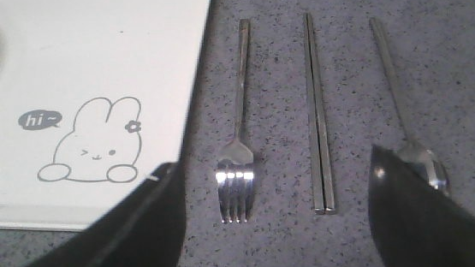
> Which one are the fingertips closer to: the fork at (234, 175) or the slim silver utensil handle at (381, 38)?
the fork
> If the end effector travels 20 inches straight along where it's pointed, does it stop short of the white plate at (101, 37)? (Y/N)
N
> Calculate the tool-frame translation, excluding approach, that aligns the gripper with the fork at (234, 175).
left: 1.1 inches, then down: 3.6 inches
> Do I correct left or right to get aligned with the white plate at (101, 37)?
left
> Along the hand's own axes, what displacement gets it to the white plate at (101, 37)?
left: 6.1 inches, then down: 1.1 inches, then forward: 10.3 inches
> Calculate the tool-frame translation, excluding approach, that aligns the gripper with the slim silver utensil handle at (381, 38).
right: 3.5 inches, then down: 1.1 inches
